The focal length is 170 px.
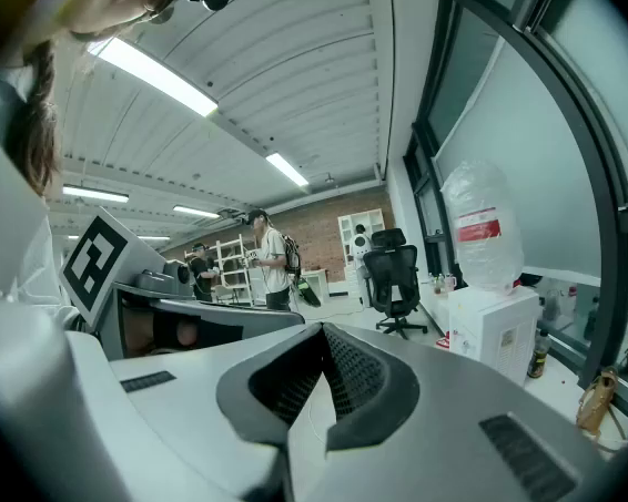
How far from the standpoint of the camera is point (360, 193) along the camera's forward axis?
3943mm

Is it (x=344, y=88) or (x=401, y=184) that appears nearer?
(x=344, y=88)

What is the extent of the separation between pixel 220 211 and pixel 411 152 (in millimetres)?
4657

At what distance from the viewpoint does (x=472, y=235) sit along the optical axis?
0.452 meters

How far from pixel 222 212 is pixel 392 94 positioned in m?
4.600

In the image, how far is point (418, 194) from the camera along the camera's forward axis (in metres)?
2.374

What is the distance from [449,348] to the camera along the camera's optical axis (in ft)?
2.090

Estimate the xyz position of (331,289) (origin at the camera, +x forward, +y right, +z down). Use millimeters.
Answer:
(4270, 440, 1013)

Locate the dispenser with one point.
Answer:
(492, 328)

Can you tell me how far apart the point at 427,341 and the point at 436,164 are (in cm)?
202.0

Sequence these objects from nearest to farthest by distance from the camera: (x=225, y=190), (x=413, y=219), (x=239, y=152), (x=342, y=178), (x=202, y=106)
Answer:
(x=202, y=106), (x=239, y=152), (x=413, y=219), (x=225, y=190), (x=342, y=178)

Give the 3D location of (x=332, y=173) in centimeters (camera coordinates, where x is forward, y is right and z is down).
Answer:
(356.9, 40.5, -177.7)

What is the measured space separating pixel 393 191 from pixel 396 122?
1.538 meters

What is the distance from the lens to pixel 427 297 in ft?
6.338

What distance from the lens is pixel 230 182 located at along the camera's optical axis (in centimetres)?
307.5

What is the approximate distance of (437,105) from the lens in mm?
1118

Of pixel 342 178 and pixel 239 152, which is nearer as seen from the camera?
pixel 239 152

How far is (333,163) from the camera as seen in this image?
3116 millimetres
